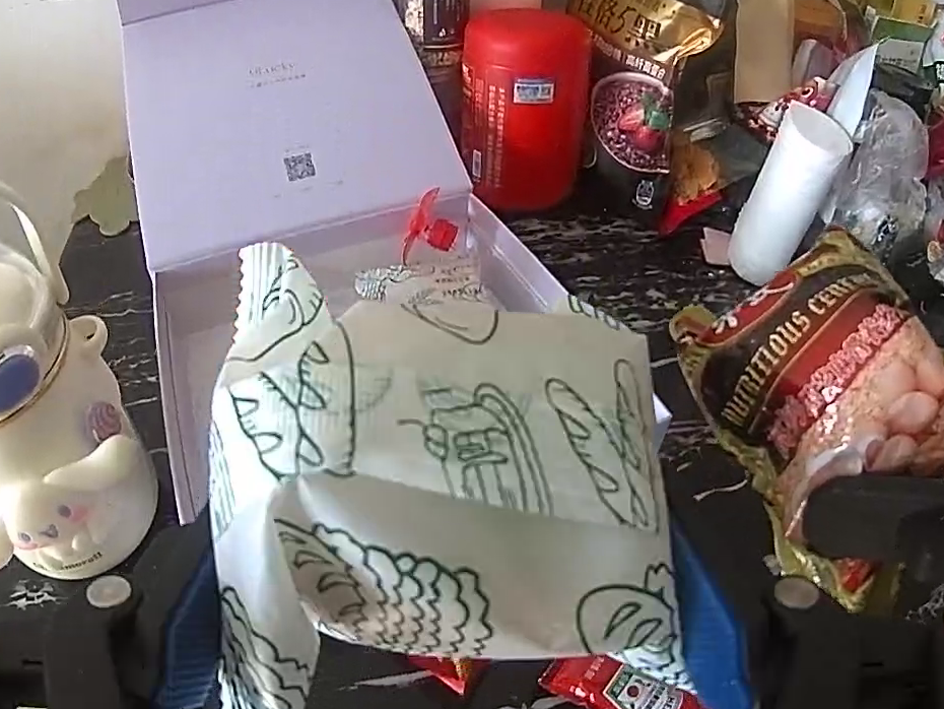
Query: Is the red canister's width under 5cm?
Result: no
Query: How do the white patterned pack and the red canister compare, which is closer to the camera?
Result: Depth-wise, of the white patterned pack and the red canister, the nearer is the white patterned pack.
